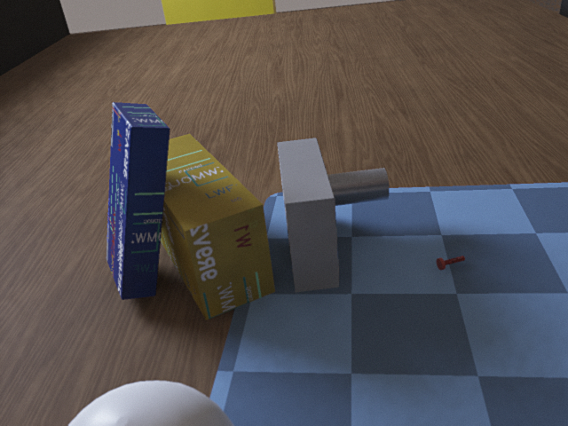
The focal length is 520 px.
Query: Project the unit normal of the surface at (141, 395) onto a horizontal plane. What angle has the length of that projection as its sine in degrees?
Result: Approx. 22°
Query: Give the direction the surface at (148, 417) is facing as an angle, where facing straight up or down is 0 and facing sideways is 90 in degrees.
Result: Approx. 10°
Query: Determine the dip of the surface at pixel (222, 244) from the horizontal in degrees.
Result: Approx. 90°
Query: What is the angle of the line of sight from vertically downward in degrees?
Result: Approx. 59°
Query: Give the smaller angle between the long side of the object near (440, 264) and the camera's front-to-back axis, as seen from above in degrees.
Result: Approx. 79°
